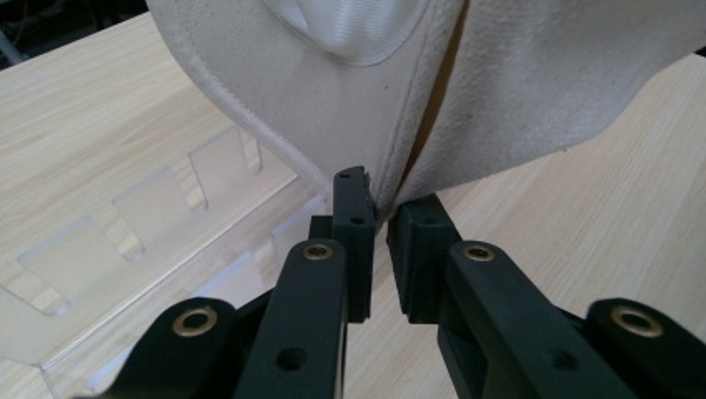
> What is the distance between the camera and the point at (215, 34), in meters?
Estimated at 0.163 meters.
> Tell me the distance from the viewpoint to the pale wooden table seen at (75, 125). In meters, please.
I'd say 0.281 meters.
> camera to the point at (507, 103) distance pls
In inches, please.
That's 3.1 inches.
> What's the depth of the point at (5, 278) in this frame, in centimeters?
20.8 centimeters.
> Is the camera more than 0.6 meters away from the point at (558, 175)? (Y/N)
N
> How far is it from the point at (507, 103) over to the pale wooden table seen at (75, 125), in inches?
I get 12.8 inches.
